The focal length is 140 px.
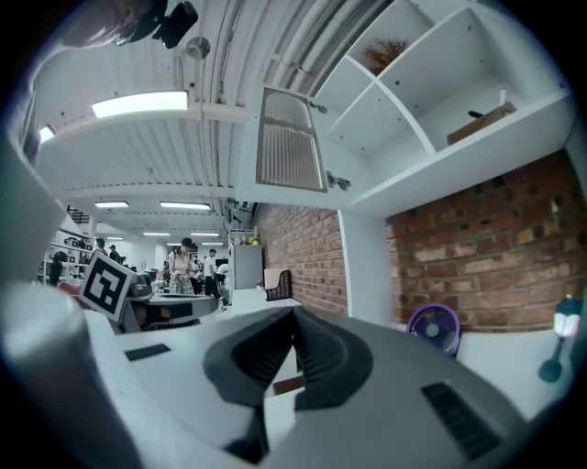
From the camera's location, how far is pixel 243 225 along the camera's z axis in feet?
13.62

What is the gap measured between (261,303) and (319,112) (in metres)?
1.51

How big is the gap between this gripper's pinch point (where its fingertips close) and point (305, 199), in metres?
0.30

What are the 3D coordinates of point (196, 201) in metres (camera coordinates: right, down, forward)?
(-2.524, -0.893, 3.159)

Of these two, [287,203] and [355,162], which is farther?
[355,162]

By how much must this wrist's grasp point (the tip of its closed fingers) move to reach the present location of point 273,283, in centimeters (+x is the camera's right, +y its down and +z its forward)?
(-19.3, 44.5, 128.6)

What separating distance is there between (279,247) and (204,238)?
4.98m

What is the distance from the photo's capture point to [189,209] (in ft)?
12.12

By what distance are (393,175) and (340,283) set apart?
0.64m

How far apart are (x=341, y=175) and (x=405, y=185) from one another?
224mm

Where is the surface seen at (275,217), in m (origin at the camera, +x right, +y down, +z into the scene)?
(-0.254, -0.269, 2.007)

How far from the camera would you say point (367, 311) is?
0.37m

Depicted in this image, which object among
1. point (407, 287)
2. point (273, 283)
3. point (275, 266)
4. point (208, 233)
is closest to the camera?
point (407, 287)

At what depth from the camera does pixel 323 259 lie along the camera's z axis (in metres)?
0.97

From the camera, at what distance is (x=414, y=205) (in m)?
0.38

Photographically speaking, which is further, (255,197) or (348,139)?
(348,139)

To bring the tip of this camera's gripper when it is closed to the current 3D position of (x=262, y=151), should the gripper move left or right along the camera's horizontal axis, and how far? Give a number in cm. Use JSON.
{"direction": "left", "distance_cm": 7.9}

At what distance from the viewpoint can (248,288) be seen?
7.486 ft

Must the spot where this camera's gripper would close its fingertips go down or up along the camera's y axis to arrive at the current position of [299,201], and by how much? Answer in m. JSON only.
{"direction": "up", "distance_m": 0.142}

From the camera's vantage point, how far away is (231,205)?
140.07 inches

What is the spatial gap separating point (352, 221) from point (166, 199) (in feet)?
13.93

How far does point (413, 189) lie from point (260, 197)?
381 millimetres

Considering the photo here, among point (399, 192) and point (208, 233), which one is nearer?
point (399, 192)

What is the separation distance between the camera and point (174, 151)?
1652 millimetres

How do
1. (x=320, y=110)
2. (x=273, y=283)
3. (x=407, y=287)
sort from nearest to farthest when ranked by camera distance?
(x=407, y=287) < (x=320, y=110) < (x=273, y=283)

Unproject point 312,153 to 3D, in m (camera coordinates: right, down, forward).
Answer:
(0.064, -0.275, 0.419)

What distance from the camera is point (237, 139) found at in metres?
1.74
